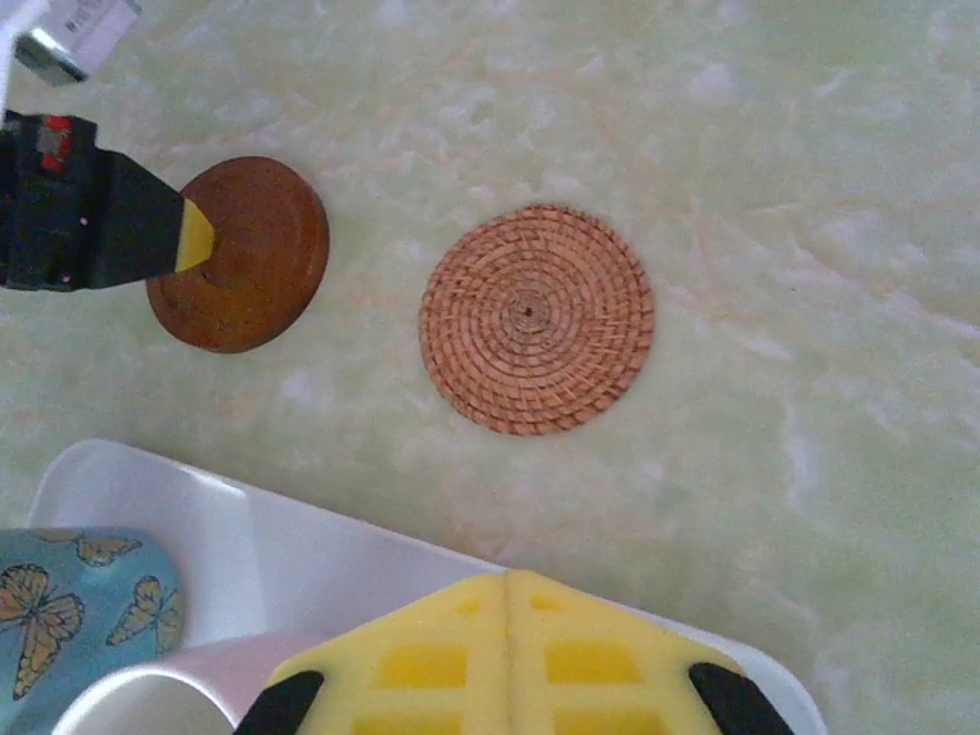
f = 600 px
The width of the round woven coaster at column 536, row 320 is 10.6 cm.
In this image, the depth of the butterfly cup at column 89, row 596 is roughly 23.7 cm.
As for the round woven coaster at column 536, row 320 and the brown wooden coaster at column 239, row 299, the farther away is the brown wooden coaster.
